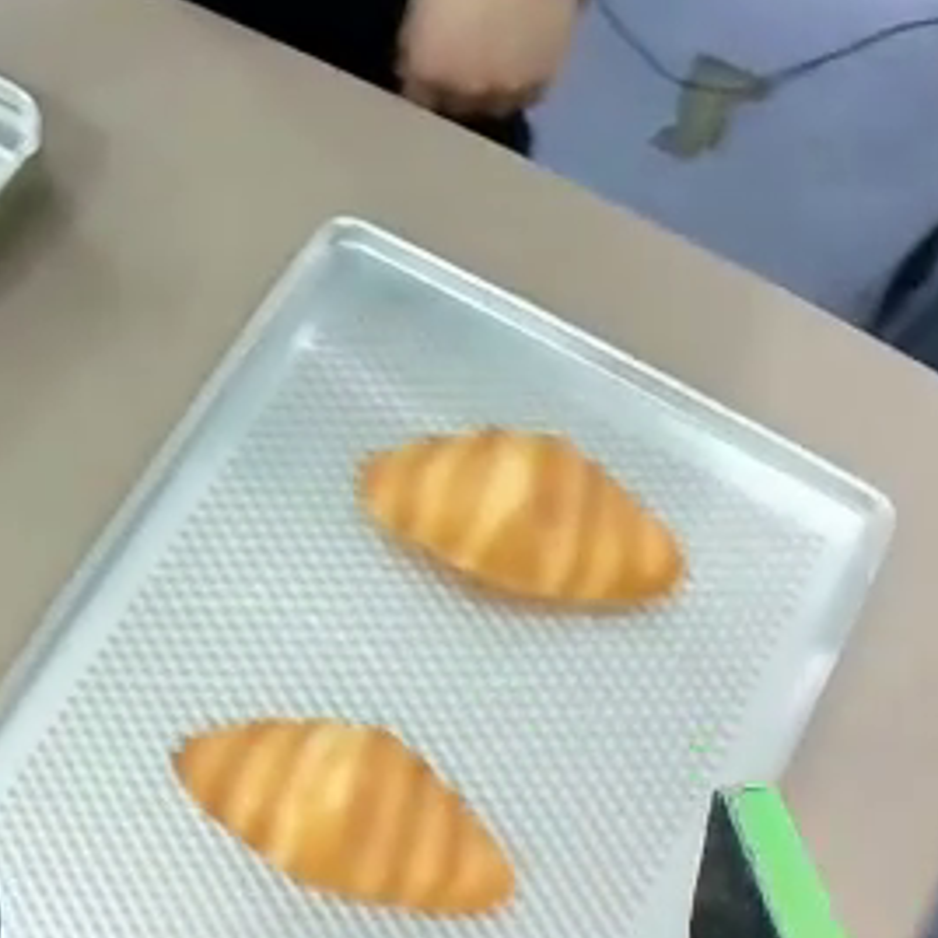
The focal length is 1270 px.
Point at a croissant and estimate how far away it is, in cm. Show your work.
Location: (334, 803)
Edge pixels: (182, 781), (492, 837)
Span in the image = √((492 - 182)² + (837 - 781)²) = 315 px
True span ≈ 12.7 cm
Depth = focal length × true span / span in the image = 1270 × 12.7 / 315 = 51.2 cm
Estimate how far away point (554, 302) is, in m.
0.61
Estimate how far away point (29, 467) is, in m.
0.58
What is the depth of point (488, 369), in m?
0.60
